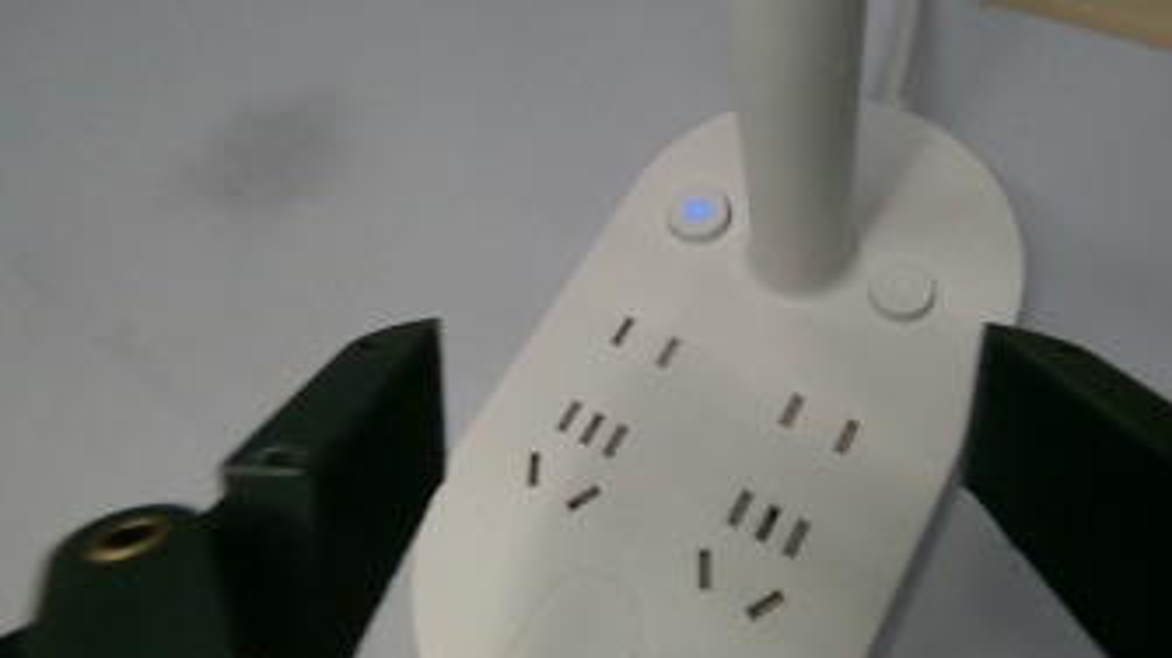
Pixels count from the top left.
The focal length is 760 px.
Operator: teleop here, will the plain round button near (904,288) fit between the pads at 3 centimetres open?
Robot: Yes
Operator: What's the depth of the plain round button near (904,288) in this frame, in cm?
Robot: 17 centimetres
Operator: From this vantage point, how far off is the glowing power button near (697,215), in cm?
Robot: 19 centimetres
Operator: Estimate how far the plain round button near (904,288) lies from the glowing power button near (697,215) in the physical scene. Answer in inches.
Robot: 2 inches
